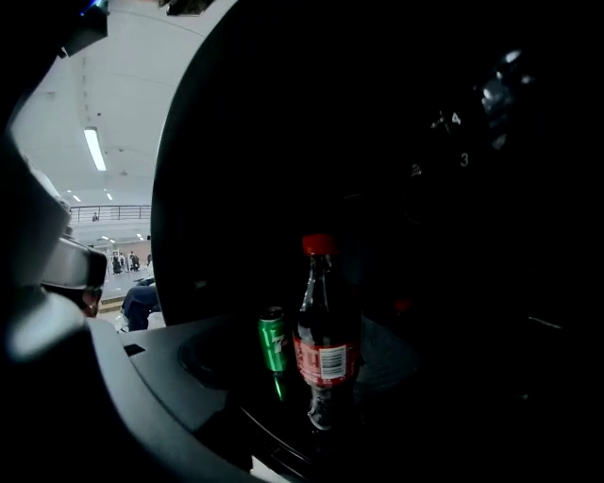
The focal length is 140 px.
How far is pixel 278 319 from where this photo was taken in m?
0.219

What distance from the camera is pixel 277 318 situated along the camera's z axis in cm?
22.0

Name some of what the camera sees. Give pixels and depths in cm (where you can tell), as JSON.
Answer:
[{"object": "green can", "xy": [274, 342], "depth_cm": 20.8}, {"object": "soda bottle", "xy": [326, 348]}, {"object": "glossy dark shelf", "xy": [283, 404]}]
